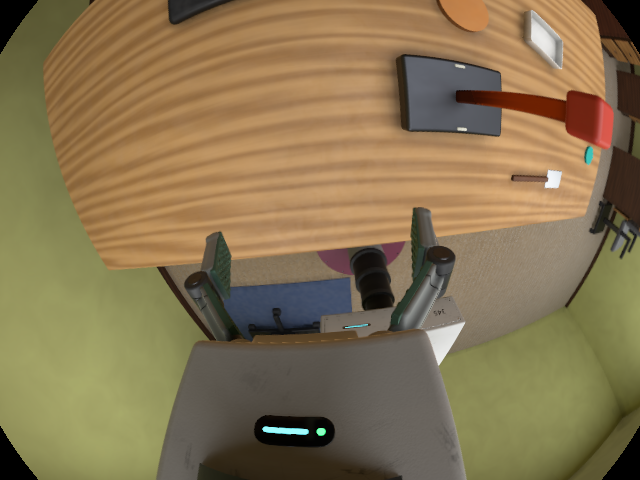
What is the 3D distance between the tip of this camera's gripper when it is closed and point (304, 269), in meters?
1.401

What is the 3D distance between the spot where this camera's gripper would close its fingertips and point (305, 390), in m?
0.119

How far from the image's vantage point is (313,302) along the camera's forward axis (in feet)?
5.617

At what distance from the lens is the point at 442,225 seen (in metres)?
0.469

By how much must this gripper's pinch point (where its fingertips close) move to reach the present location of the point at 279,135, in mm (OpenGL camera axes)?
(-70, 182, -208)

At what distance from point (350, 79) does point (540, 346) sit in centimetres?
422.0

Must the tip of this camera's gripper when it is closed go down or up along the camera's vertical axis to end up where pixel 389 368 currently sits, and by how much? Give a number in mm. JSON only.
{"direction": "down", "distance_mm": 38}

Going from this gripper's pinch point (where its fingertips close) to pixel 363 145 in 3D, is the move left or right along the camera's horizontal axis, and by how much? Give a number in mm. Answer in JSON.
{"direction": "right", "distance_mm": 82}

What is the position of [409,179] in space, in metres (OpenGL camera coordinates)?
(0.179, 0.121, -0.411)

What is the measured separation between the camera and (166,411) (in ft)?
3.557

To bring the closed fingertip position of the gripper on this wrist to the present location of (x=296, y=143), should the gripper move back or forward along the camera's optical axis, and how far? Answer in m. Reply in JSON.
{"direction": "forward", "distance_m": 0.217}

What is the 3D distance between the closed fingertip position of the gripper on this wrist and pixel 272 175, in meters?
0.291

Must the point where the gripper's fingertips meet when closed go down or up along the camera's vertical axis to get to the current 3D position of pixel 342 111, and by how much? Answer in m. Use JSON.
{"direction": "up", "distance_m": 0.218}

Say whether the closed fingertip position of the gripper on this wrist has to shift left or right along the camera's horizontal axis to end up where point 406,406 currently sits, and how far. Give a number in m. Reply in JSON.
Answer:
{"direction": "right", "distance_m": 0.023}

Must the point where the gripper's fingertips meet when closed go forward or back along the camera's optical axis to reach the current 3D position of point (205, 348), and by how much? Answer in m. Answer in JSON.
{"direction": "back", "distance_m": 0.099}

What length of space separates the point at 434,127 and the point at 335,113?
175mm

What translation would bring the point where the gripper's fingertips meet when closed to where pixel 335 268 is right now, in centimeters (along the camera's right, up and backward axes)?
(8.6, -15.9, -103.5)

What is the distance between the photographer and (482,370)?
208.1 centimetres

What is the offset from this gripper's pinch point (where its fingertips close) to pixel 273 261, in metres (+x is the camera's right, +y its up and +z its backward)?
(-0.316, -0.153, -1.342)

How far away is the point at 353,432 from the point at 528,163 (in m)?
0.659
